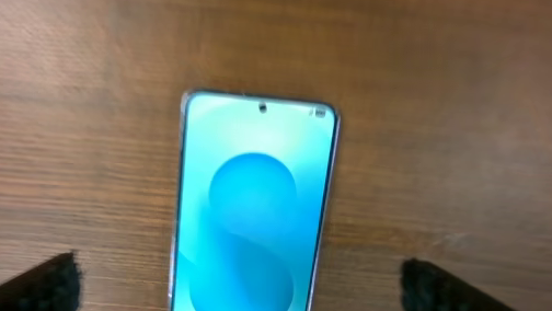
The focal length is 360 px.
The spot at 64,215 is how far from the spot at 401,151? Report lengths in mm. 167 mm
I'm wondering how far the spot at 142,117 is from the spot at 211,252. Report lengths in mm. 72 mm
Please estimate how far the spot at 364,13 lies from the spot at 529,140. Report lengths in mm. 107 mm
Estimate the depth separation of the spot at 529,140 relative to the spot at 142,117. Report lengths in mm. 27 mm
I'd like the distance from the camera to the spot at 64,215. Report lengths in mm. 164 mm
Please tell me the depth of the spot at 364,13 as seen from the camera. Report lengths in mm. 164 mm
